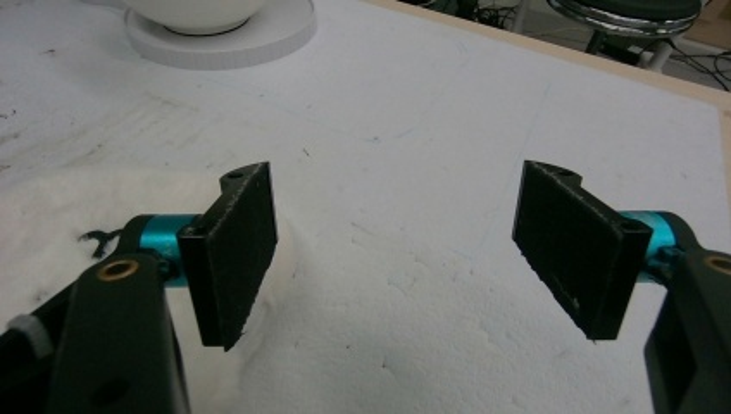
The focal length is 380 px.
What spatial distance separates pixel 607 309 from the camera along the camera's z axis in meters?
0.079

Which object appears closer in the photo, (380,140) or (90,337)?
(90,337)

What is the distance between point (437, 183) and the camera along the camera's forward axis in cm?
22.2

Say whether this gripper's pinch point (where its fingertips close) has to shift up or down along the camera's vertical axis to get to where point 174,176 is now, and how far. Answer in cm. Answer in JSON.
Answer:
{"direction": "up", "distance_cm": 2.3}

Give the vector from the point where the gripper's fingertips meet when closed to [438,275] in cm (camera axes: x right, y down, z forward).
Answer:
(2.7, 2.7, 6.9)

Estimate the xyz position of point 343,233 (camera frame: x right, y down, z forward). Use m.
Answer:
(-0.011, 0.014, 0.195)

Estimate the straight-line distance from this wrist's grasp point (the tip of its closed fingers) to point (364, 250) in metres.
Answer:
0.079

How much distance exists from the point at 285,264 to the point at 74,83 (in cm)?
23.4

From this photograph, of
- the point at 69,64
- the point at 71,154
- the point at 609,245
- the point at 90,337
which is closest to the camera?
the point at 90,337

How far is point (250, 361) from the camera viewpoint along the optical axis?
0.496 feet

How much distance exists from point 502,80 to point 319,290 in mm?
232

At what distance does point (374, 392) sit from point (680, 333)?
107 mm

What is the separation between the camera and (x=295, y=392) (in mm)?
144

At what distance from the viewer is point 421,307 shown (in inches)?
6.67

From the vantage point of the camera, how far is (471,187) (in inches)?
8.70

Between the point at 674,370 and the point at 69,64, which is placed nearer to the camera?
the point at 674,370

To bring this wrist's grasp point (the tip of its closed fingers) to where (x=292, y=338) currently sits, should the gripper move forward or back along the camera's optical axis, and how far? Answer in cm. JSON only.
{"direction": "forward", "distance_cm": 4.5}

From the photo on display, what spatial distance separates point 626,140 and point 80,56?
0.422m

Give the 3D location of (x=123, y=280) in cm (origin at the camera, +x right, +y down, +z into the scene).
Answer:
(-4.3, 1.3, 6.7)

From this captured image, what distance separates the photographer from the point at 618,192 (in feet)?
0.731

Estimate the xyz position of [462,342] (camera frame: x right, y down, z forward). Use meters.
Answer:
(0.042, 0.058, 0.160)

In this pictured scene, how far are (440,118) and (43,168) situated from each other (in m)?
0.250

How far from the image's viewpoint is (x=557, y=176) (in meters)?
0.096

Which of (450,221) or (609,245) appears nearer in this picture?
(609,245)

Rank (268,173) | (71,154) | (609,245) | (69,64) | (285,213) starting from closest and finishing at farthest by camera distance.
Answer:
1. (609,245)
2. (268,173)
3. (285,213)
4. (71,154)
5. (69,64)

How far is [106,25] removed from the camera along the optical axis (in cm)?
34.1

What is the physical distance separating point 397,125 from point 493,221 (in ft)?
0.315
